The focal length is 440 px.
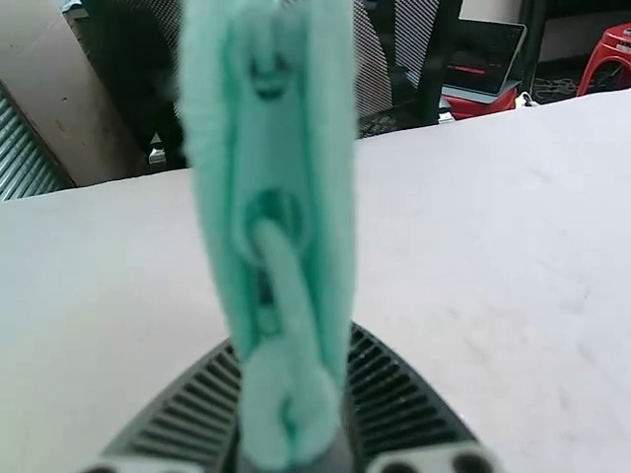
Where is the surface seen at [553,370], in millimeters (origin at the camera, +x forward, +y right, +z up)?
(239, 127, -71)

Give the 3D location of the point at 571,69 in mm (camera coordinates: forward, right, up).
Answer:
(2166, 1236, 818)

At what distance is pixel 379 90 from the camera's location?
2.108ft

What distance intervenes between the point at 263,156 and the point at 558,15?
259.0 cm

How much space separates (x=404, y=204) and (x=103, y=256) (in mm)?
243

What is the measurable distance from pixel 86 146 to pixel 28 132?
0.639 feet

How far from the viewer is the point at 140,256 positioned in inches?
13.63

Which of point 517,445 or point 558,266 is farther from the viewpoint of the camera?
point 558,266

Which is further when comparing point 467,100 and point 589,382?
point 467,100

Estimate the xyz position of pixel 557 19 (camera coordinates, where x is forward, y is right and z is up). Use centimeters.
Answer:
(215.6, 116.7, 106.0)

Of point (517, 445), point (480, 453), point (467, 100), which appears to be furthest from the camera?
point (467, 100)

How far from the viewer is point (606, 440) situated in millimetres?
209

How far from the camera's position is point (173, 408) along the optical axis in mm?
92

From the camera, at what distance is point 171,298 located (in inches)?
12.15

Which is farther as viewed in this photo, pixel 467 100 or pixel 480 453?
pixel 467 100

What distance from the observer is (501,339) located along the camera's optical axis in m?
0.257

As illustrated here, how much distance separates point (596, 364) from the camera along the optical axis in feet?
0.783

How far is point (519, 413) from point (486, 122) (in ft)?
1.016

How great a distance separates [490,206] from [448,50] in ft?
1.190

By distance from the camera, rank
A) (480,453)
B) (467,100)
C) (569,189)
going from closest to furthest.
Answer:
(480,453)
(569,189)
(467,100)

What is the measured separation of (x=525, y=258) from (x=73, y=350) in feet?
0.990

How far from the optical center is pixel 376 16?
54.2 centimetres

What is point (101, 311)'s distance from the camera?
1.004 ft
